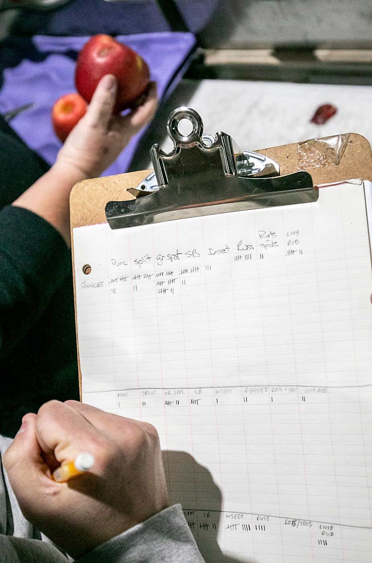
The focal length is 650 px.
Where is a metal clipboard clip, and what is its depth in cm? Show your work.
Pixel: (206, 180)
Edges: (107, 204), (308, 173)
Size in the image = √((308 − 107)² + (204 − 173)²) = 203 px
Actual size ≈ 14.4 cm
Distance from the camera = focal length × actual size / size in the image = 650 × 14.4 / 203 = 46.1 cm
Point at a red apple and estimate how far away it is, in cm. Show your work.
Pixel: (114, 64)
Edges: (80, 52), (145, 89)
Size in the image = √((145 − 80)² + (89 − 52)²) = 75 px
Actual size ≈ 7.9 cm
Distance from the camera = focal length × actual size / size in the image = 650 × 7.9 / 75 = 68.5 cm
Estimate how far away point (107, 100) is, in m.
0.670
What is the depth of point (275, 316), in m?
0.461
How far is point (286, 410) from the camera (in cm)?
45.9
